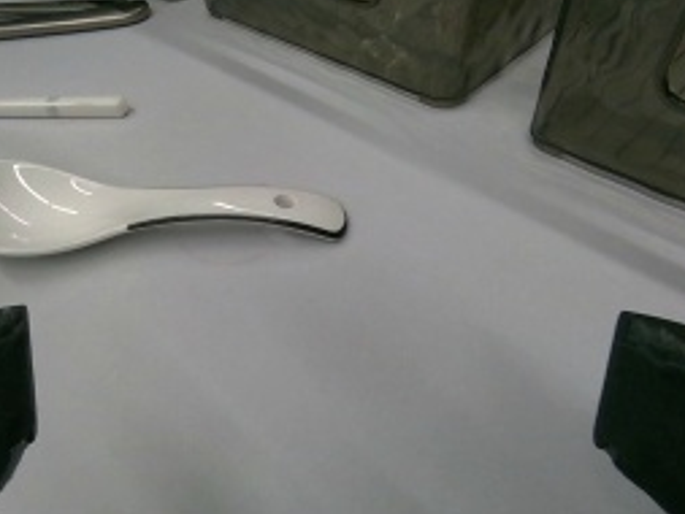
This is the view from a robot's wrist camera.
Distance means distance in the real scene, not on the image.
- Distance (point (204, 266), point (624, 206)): 127 millimetres
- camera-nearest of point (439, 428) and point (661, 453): Point (661, 453)
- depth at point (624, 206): 189 millimetres
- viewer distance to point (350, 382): 152 millimetres
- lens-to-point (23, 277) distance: 181 millimetres
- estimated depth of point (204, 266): 181 millimetres
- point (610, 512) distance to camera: 130 millimetres
